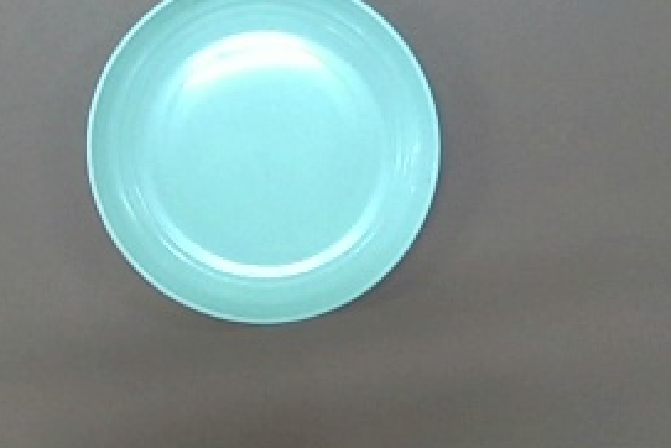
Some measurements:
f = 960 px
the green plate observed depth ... 56 centimetres
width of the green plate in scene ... 20 centimetres
